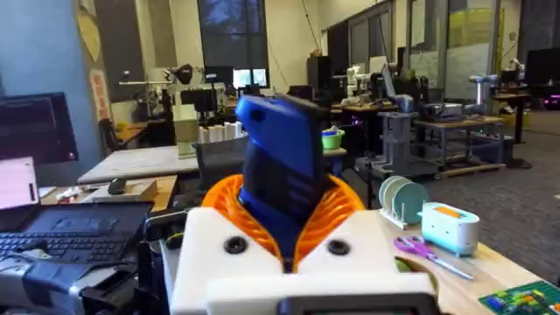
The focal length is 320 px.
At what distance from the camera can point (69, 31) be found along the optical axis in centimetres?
263.2

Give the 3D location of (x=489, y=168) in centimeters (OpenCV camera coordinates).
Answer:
(215.6, 16.2, 335.0)

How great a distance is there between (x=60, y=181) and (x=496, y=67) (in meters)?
5.109

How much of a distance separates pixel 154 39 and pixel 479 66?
15.684 ft

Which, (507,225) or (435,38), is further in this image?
(435,38)

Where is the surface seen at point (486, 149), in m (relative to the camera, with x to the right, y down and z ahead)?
(2.179, -0.041, 3.430)

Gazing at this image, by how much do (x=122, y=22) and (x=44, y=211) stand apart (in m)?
3.537

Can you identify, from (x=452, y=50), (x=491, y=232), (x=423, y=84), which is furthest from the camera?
(x=452, y=50)

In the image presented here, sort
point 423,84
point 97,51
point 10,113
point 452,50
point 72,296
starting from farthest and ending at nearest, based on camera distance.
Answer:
1. point 452,50
2. point 423,84
3. point 97,51
4. point 10,113
5. point 72,296

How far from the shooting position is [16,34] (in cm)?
247.2

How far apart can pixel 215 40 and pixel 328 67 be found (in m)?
2.127

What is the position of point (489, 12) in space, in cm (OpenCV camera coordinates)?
(268.3, -183.4, 416.6)

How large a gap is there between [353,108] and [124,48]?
9.647ft

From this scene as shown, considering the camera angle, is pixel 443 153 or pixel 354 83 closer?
pixel 443 153

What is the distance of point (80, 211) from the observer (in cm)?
107.1

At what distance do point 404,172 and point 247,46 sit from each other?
4023 millimetres

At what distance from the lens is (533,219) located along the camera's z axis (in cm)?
233.2

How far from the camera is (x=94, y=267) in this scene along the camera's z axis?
0.392 metres

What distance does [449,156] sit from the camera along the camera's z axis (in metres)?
3.411

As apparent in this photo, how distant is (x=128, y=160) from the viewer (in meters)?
2.441

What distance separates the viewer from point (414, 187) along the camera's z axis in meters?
0.833

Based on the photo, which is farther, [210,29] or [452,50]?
[210,29]

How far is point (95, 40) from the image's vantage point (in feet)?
9.834
